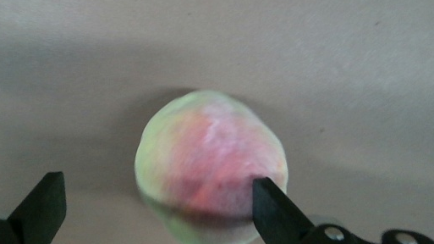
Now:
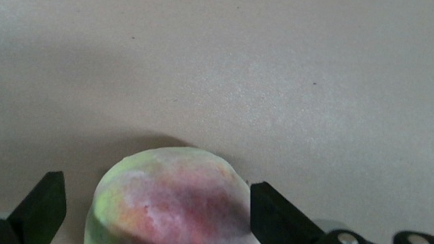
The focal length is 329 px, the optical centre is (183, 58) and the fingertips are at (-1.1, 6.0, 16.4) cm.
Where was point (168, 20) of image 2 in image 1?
out of view
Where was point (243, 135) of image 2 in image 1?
[310, 86]
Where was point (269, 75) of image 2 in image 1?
[327, 24]
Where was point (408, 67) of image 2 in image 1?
out of view
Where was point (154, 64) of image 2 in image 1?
[213, 35]
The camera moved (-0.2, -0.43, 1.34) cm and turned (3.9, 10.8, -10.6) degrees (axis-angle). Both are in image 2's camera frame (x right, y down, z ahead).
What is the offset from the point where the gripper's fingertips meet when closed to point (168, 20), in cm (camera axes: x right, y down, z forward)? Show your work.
In image 1: out of view, so can't triangulate
Depth by eye ≈ 18.9 cm
Right of the camera = (x - centre x) × depth / focal length = (168 - 183) × 18.9 / 329 = -0.9 cm
Down from the camera = (y - centre y) × depth / focal length = (20 - 58) × 18.9 / 329 = -2.2 cm
Offset = (right, down, depth) - fingertips = (-0.9, -2.2, 18.9) - (-1.1, 6.0, 16.4) = (0.2, -8.2, 2.5) cm
If I closed now, would that point be between the fingertips? no
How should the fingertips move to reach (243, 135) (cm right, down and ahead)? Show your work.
In image 1: (310, 86)
Lens distortion: small
Corrected for the turn = (310, 86) rotated by (-3.9, -10.8, 10.6) degrees = (235, 123)
Parallax in y = 123 - 135 = -12 px
Pixels from centre = 123 - 58 = 65 px
Depth = (focal length × move down - pixels from centre × move ahead) / parallax = (329 × (-0.43) - 65 × 1.34) / (-12) = (-141.47 - 87.1) / (-12) = -228.57 / (-12) = 19.0 cm
Right of the camera = (x - centre x) × depth / focal length = (243 - 183) × 19.0 / 329 = 3.5 cm
Down from the camera = (y - centre y) × depth / focal length = (135 - 58) × 19.0 / 329 = 4.4 cm
Offset = (right, down, depth) - fingertips = (3.5, 4.4, 19.0) - (-1.1, 6.0, 16.4) = (4.6, -1.6, 2.6) cm
If I closed now, would that point be between the fingertips? no
